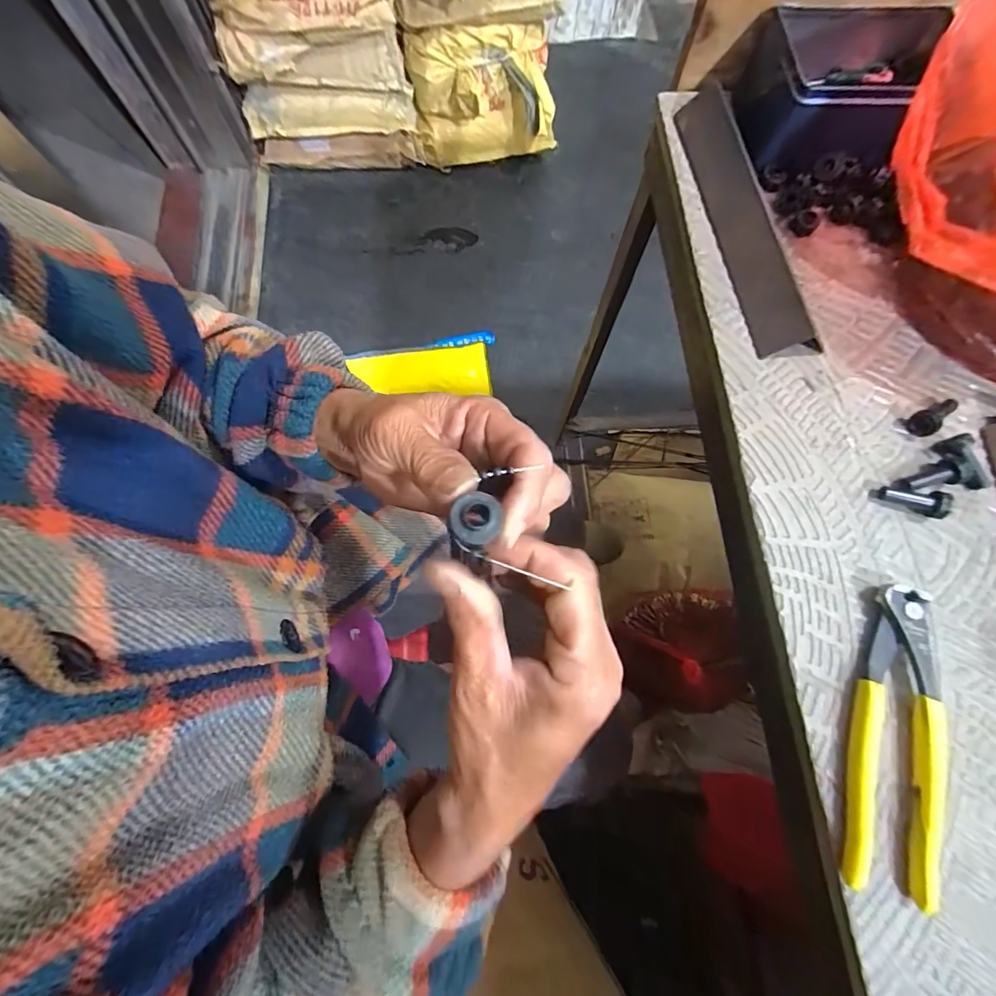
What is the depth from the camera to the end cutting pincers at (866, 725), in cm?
25.6
